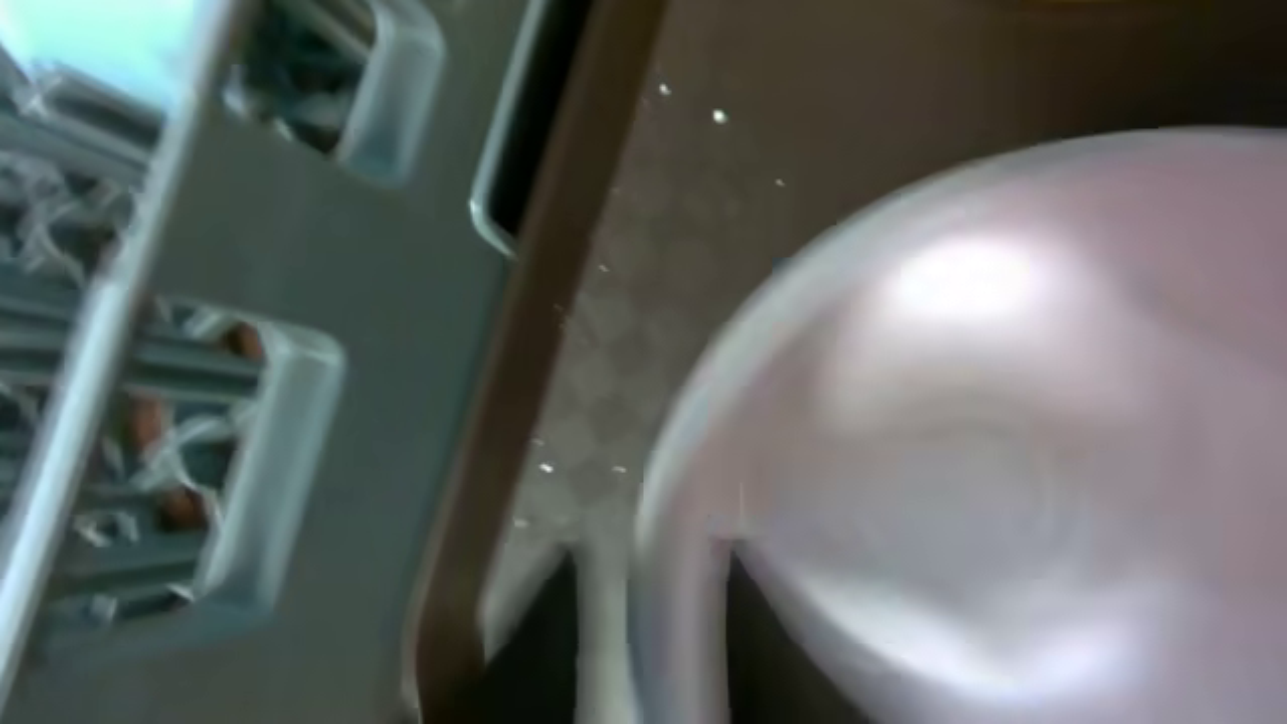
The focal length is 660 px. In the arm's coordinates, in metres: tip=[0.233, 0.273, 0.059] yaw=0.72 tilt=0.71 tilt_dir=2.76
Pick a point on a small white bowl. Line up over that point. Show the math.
Small white bowl: pixel (966, 403)
Going straight down, the gripper lands at: (737, 557)
Offset right in the image ≈ 0.048 m
Offset up in the image ≈ 0.031 m
Image right, in the arm's axes = (cos(yaw), sin(yaw)) = (cos(0.72), sin(0.72)) = (0.752, 0.659)
Image up, in the arm's axes = (-sin(yaw), cos(yaw)) = (-0.659, 0.752)
Move = offset right · image right + offset up · image up = 0.048 · (0.752, 0.659) + 0.031 · (-0.659, 0.752) = (0.016, 0.055) m
Target = tip + move = (0.233, 0.273) + (0.016, 0.055) = (0.249, 0.328) m
Length of the move = √(0.016² + 0.055²) = 0.057 m
Lined up before moving (within 0.02 m)? 0.057 ≥ 0.02, so no
